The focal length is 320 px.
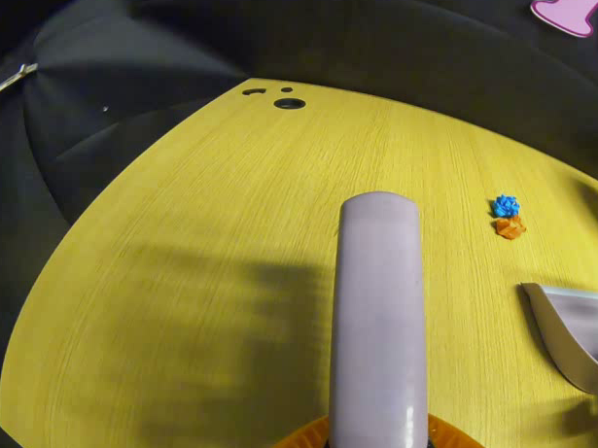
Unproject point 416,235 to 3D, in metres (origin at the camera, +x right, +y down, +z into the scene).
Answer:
(0.050, 0.005, 0.127)

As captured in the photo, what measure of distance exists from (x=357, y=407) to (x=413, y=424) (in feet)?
0.071

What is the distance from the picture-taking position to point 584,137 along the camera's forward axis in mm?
413

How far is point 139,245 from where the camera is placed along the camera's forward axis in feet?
0.902

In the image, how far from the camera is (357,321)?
0.348ft

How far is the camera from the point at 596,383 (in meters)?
0.138

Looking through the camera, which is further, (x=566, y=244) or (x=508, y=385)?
(x=566, y=244)

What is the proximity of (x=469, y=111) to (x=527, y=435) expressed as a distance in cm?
59.9

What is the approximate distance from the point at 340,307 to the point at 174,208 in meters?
0.254

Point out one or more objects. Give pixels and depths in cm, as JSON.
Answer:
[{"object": "desk", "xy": [191, 244], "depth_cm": 27.6}, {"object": "small broom", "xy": [377, 341], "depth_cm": 10.0}]

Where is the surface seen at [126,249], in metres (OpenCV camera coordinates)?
(-0.170, 0.018, 0.271)

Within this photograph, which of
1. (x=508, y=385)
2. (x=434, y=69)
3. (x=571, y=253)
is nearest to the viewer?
(x=508, y=385)

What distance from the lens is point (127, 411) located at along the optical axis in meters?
0.163

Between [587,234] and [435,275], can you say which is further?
[587,234]

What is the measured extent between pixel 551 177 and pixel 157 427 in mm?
684

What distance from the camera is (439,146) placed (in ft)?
1.449

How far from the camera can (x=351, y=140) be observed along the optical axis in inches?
16.74

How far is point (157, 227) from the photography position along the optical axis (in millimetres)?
291
